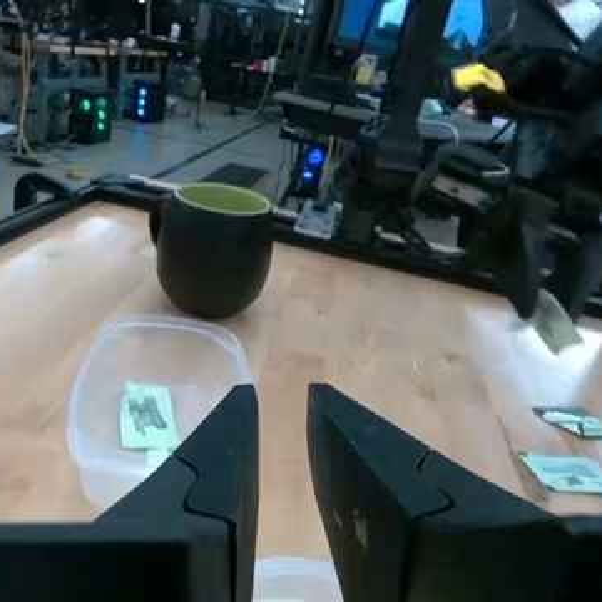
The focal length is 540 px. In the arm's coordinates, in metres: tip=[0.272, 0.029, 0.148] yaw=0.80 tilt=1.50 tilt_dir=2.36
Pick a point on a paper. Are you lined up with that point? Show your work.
Paper: pixel (147, 420)
Spot straight below the gripper: below the picture
Gap right in the picture ≈ -0.036 m
Gap up in the picture ≈ 0.195 m
Picture right, in the arm's axes = (cos(yaw), sin(yaw)) = (cos(0.80), sin(0.80)) = (0.697, 0.717)
Picture up, in the arm's axes = (-sin(yaw), cos(yaw)) = (-0.717, 0.697)
Move = gap right × picture right + gap up × picture up = -0.036 × (0.697, 0.717) + 0.195 × (-0.717, 0.697) = (-0.165, 0.110) m
Target = tip + move = (0.272, 0.029) + (-0.165, 0.110) = (0.107, 0.139) m
Length of the move = √((-0.165)² + 0.110²) = 0.198 m
Lined up (within 0.02 m)? 0.198 ≥ 0.02, so no
